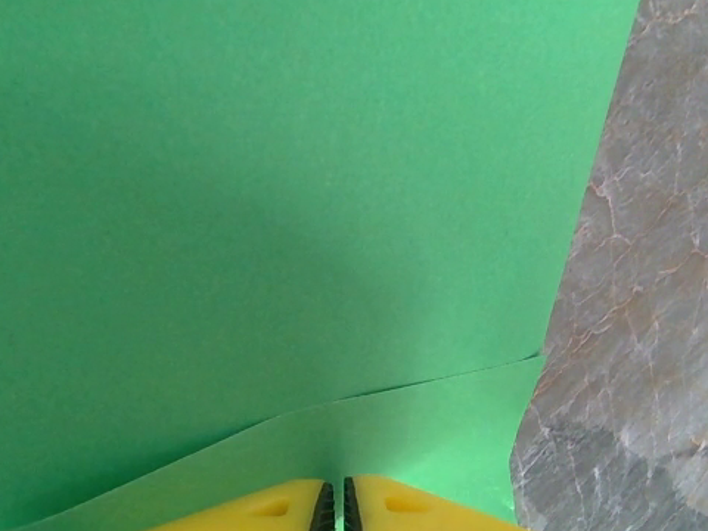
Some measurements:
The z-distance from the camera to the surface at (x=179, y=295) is 6.6 centimetres.
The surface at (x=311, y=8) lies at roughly 6.6 centimetres from the camera.
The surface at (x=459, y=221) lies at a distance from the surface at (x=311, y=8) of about 4.0 centimetres.
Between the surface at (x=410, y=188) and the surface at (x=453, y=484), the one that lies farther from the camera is the surface at (x=453, y=484).
